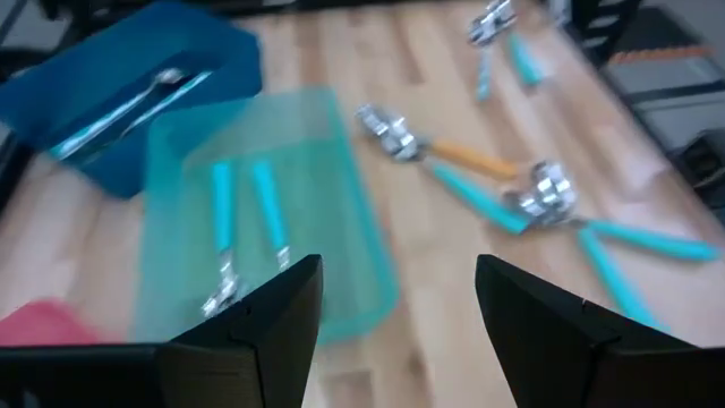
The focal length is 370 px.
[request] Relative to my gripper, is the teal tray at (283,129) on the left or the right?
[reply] Left.
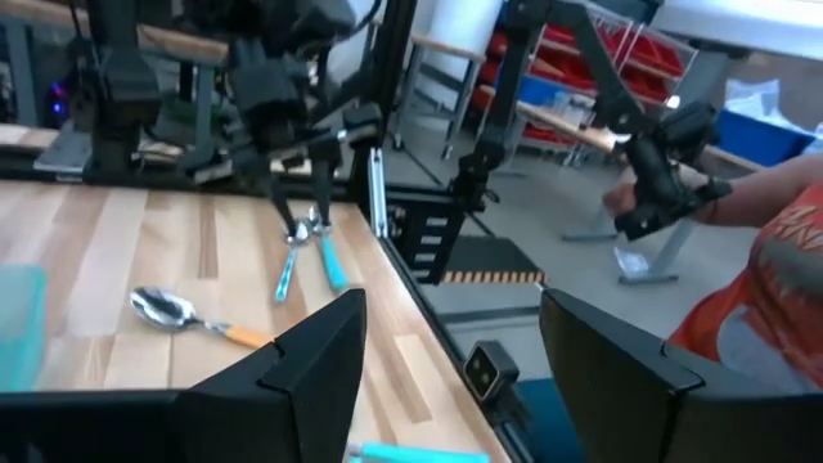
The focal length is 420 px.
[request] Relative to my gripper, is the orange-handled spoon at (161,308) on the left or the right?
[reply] Left.
